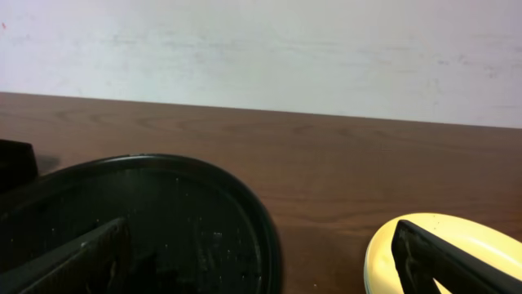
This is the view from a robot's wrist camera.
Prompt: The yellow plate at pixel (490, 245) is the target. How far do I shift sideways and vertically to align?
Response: 22.0 cm to the right, 11.9 cm down

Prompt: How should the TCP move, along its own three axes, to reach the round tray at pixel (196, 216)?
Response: 7.1 cm to the left, 12.7 cm down, 16.9 cm forward

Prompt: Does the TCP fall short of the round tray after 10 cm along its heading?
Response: yes

